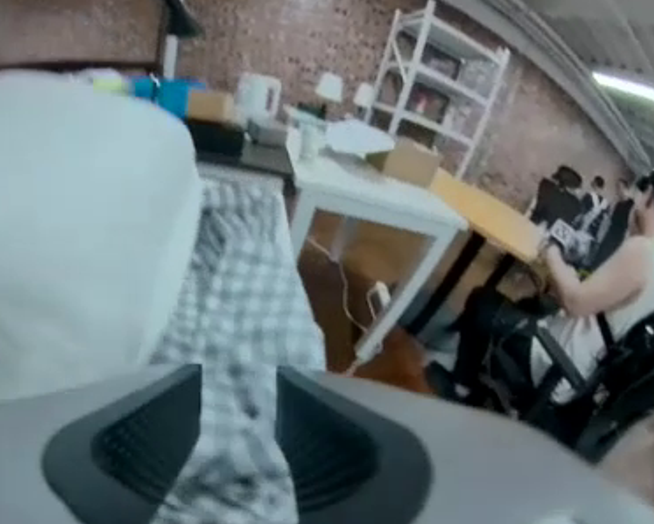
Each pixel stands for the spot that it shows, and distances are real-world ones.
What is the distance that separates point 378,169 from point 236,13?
7.815 ft

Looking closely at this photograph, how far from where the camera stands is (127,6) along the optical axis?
143.6 centimetres

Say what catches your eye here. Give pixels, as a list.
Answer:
- checked pillowcase (224,472)

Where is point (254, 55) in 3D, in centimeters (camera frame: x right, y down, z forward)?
(-58.9, -205.7, 213.6)

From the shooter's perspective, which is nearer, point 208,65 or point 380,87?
point 208,65

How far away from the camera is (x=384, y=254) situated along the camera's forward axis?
2204 millimetres

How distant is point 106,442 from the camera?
49mm

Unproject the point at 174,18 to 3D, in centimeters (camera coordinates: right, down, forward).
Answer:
(-39.8, -74.8, 52.1)

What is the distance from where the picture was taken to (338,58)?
7.699ft

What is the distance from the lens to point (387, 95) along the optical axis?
103.91 inches

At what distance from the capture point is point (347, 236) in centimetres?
179.5

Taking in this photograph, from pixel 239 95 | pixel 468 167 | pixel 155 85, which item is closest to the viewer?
pixel 155 85

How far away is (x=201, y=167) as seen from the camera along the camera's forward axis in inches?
26.53

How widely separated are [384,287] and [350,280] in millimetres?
219

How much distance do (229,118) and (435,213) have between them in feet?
2.37

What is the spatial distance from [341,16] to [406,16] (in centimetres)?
62.9

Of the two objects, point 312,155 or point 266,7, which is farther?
point 266,7

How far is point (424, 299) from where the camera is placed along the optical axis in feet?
6.24
